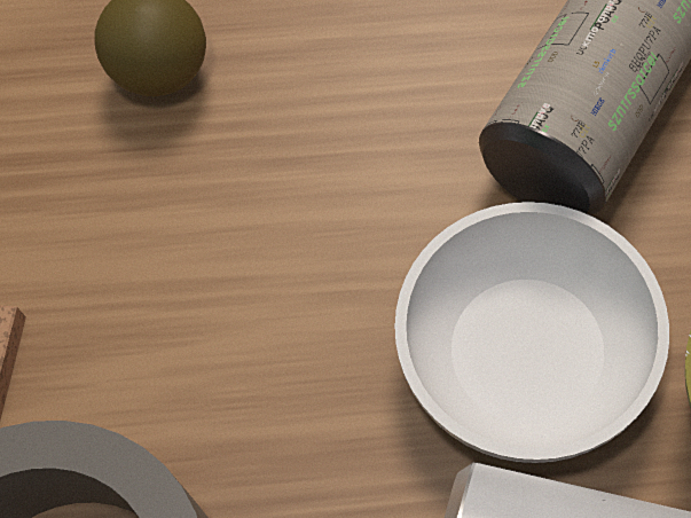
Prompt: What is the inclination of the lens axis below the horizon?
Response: 65 degrees

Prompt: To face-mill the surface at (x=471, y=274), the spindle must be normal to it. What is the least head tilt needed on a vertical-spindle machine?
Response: 43 degrees

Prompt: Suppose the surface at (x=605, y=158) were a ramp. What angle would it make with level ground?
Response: 52 degrees

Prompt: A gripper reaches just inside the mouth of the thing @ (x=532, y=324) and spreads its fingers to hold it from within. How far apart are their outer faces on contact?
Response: 8.8 cm

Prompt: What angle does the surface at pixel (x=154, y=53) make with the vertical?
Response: 41 degrees

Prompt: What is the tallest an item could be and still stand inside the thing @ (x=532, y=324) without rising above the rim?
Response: 2.6 cm

